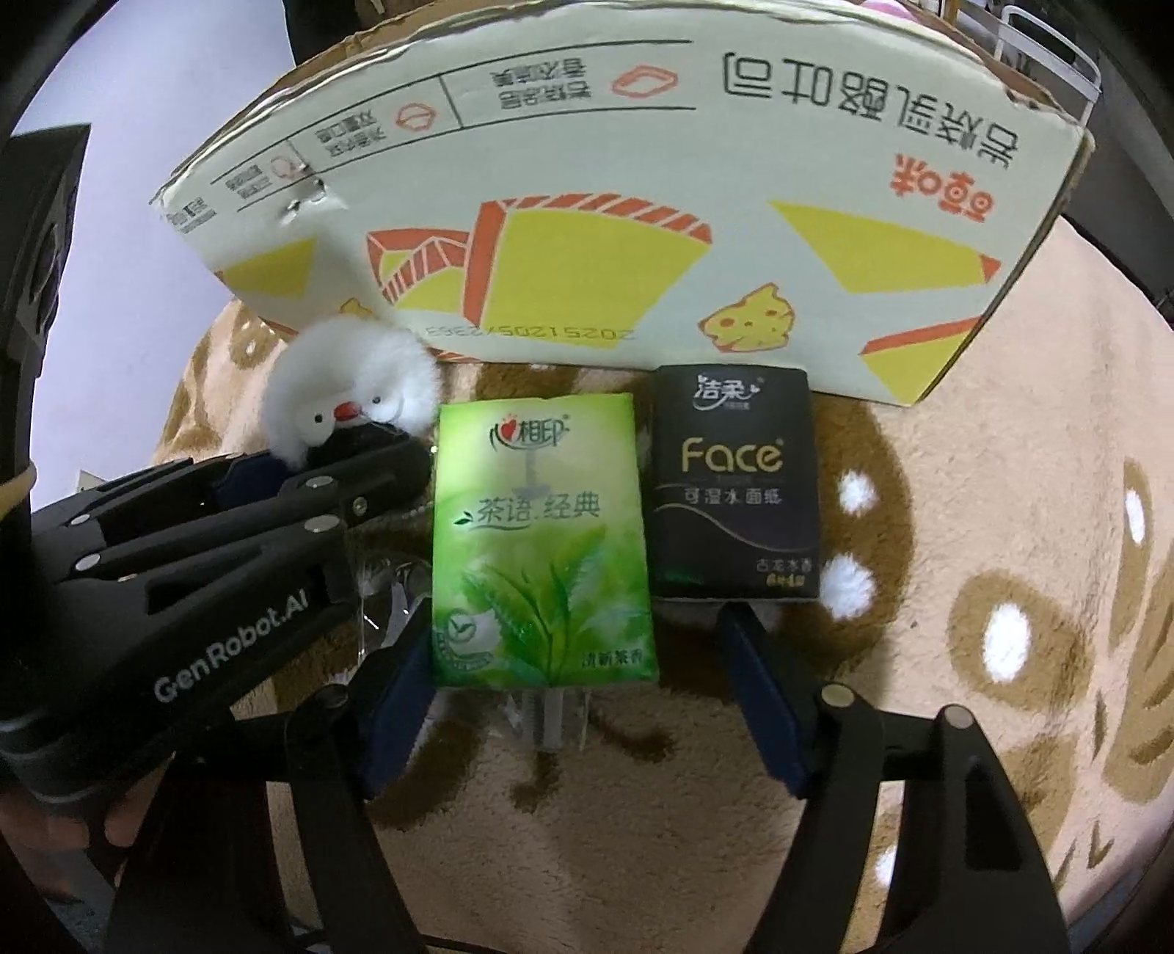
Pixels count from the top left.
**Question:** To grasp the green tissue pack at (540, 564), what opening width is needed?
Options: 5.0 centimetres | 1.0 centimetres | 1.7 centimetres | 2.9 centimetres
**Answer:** 5.0 centimetres

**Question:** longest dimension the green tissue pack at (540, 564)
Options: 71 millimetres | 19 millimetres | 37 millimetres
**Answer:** 71 millimetres

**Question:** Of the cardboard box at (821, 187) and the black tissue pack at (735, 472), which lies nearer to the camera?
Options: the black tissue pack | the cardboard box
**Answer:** the cardboard box

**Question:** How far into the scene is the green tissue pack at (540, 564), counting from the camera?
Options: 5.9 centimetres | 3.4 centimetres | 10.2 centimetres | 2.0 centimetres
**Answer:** 10.2 centimetres

